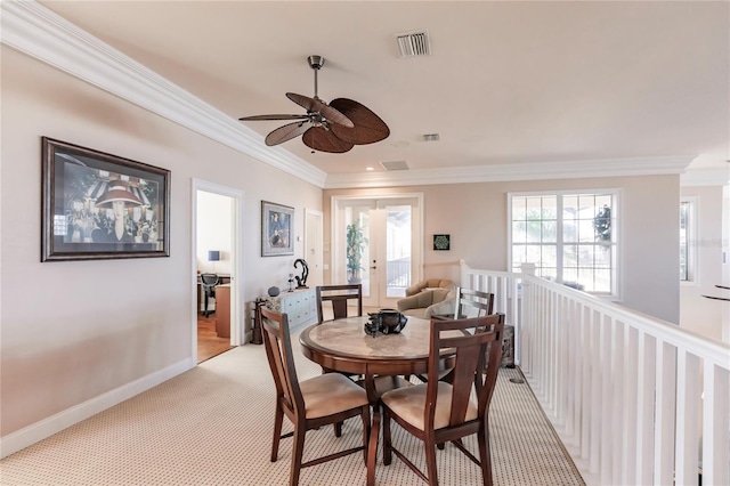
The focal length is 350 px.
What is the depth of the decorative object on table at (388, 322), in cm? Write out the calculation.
Edges: (364, 324), (408, 320)
True span ≈ 29.5 cm
Apparent span = √((408 − 364)² + (324 − 320)²) = 44 px
Distance from the camera = focal length × true span / apparent span = 350 × 29.5 / 44 = 234.7 cm
